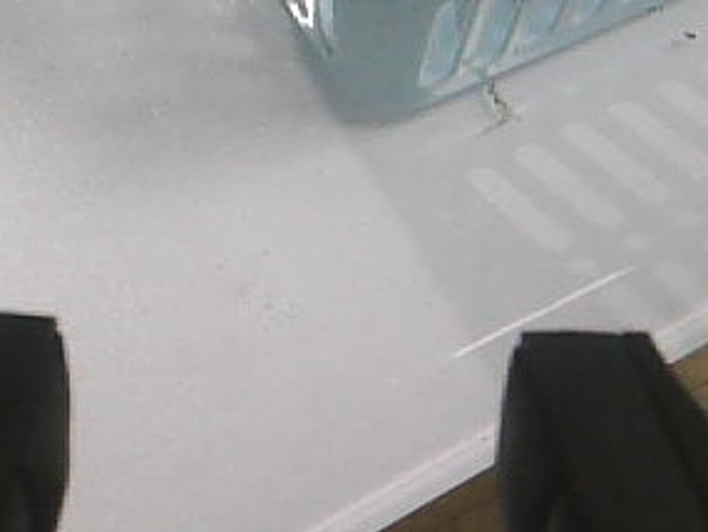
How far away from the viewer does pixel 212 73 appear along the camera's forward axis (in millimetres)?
425

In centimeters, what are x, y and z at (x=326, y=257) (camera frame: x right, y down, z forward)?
(-0.9, -0.3, 39.9)

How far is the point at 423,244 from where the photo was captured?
402mm

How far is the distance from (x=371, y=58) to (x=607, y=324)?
11.2 centimetres

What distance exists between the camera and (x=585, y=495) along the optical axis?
93 mm

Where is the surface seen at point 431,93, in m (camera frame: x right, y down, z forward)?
(0.026, -0.058, 0.407)

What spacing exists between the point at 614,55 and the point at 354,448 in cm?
16.9

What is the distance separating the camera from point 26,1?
0.435 metres

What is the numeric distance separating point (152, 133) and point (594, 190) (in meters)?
0.151

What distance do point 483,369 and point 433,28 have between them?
0.349 feet

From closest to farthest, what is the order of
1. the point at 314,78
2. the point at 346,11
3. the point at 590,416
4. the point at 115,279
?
the point at 590,416
the point at 346,11
the point at 115,279
the point at 314,78

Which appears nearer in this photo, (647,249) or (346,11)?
(346,11)

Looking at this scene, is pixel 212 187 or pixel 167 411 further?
pixel 212 187

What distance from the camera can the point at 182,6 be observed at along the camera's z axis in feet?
1.431

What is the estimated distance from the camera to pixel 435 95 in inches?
16.21

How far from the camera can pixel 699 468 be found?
0.315 ft

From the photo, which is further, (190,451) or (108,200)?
(108,200)

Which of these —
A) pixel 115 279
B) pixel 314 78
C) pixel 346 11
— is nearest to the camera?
pixel 346 11

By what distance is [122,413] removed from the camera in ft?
1.232

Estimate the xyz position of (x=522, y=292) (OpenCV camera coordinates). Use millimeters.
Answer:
(54, 8, 397)

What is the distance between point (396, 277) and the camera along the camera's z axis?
39.7 centimetres

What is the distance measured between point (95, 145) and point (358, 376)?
0.120 metres

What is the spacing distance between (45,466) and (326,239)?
0.976ft
